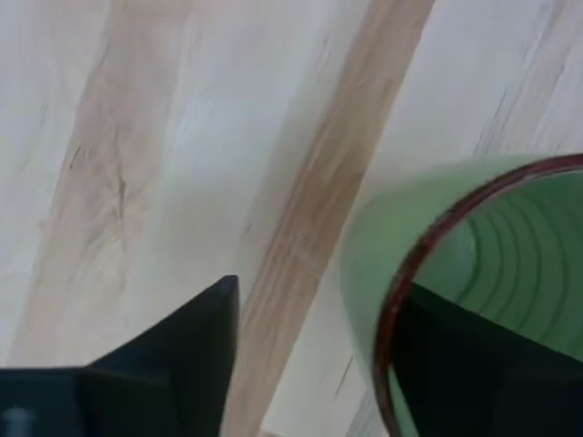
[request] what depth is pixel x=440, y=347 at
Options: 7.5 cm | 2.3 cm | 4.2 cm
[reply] 7.5 cm
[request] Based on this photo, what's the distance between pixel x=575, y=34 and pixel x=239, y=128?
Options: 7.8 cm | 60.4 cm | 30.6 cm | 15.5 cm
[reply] 15.5 cm
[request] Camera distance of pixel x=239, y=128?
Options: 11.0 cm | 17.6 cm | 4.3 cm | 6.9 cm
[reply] 17.6 cm
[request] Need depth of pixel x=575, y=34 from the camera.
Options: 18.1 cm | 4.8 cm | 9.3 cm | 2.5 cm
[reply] 18.1 cm
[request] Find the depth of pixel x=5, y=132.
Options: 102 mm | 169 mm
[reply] 169 mm
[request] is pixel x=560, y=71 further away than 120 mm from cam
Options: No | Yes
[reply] Yes
